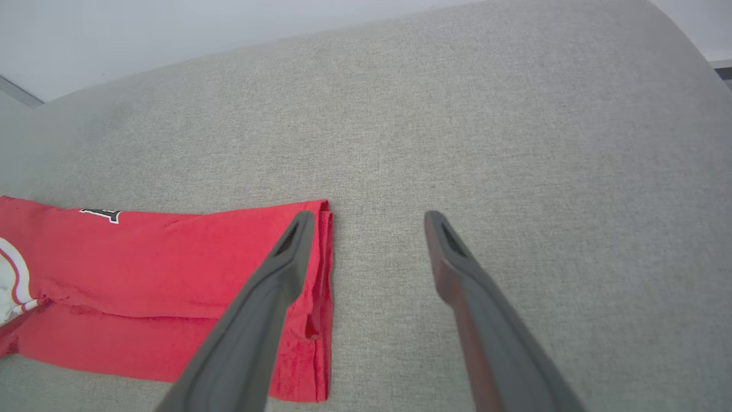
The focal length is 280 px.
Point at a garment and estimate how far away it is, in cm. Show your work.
Position in the image: (172, 262)
Edges: (164, 381), (166, 213)
Size in pixels = sqrt((166 - 164)**2 + (381 - 213)**2) = 168 px
Actual size ~ 14.6 cm
Depth = focal length * actual size / size in pixels = 280 * 14.6 / 168 = 24.3 cm
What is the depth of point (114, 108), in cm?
40.5
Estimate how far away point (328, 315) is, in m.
0.205
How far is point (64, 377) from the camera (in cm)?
23.6
